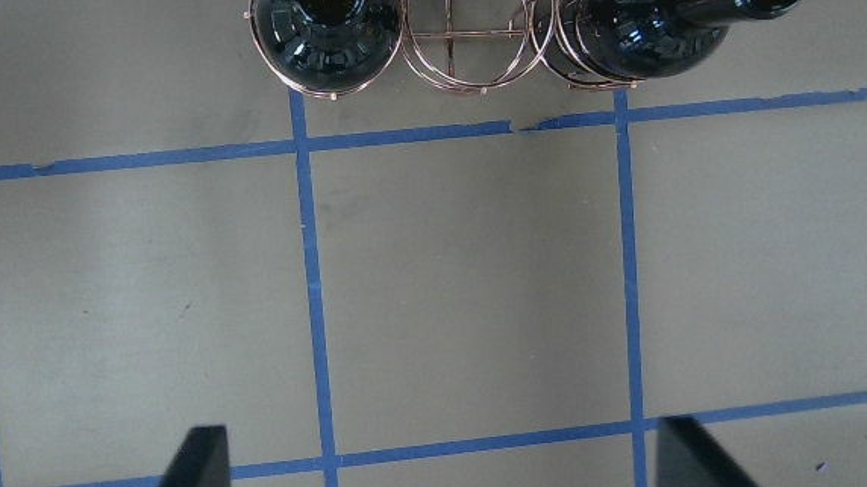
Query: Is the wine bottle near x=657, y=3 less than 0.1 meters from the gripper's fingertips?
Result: No.
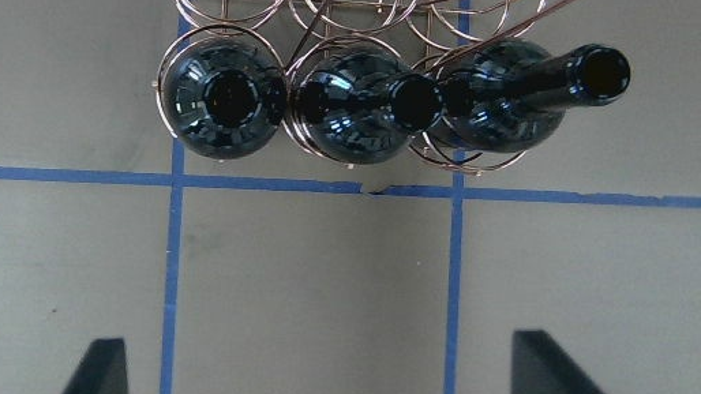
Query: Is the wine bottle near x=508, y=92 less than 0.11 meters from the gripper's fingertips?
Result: No.
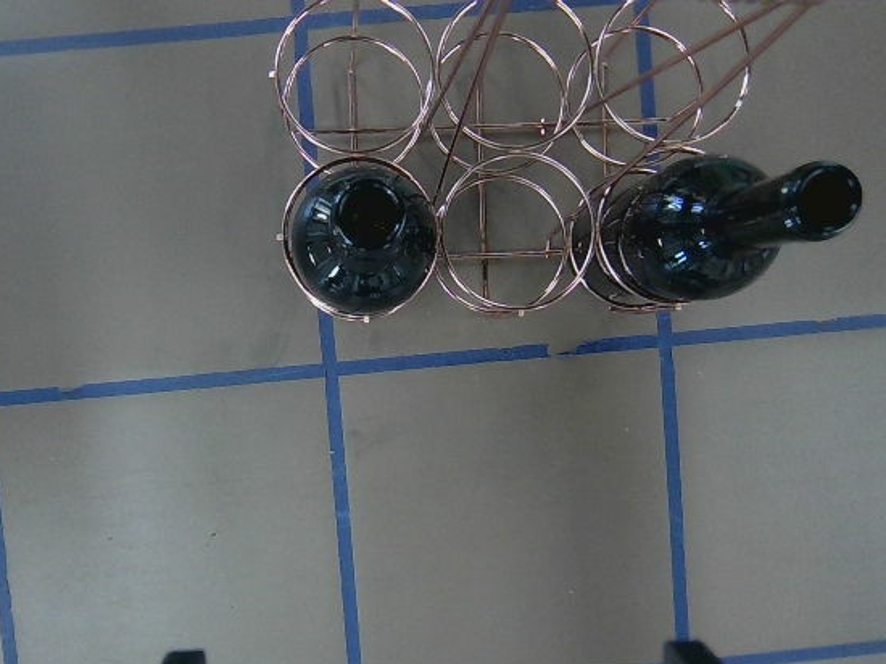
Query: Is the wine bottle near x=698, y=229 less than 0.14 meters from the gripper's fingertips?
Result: No.
